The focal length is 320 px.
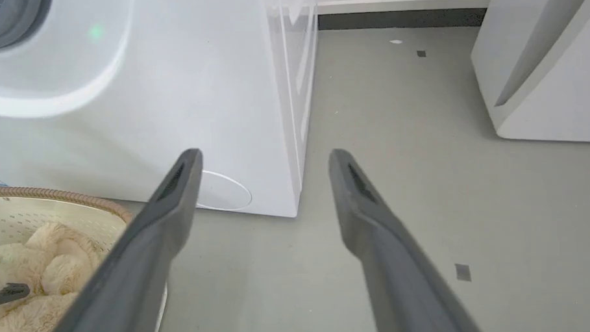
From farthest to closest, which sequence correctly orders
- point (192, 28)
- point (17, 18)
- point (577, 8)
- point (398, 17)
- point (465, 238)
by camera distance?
point (398, 17), point (465, 238), point (577, 8), point (17, 18), point (192, 28)

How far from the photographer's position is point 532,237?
18.30 inches

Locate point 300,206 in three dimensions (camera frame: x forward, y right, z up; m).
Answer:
(0.510, 0.008, -0.062)

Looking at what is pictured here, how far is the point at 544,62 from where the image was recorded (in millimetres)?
423

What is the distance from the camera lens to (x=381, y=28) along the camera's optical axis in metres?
0.76

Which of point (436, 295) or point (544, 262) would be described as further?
point (544, 262)

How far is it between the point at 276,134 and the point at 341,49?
0.50 metres

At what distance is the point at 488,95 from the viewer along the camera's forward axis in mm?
556

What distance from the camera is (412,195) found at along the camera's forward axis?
510mm

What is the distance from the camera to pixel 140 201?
0.50m

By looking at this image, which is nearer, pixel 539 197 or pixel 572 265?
pixel 572 265

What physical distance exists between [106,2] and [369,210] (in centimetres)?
25.8

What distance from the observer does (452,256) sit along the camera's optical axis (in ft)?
1.50

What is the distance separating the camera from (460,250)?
0.46 m

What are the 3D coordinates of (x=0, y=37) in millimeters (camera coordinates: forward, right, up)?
(260, -281, 122)

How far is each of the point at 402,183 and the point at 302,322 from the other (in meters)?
0.26

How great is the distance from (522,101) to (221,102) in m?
0.43
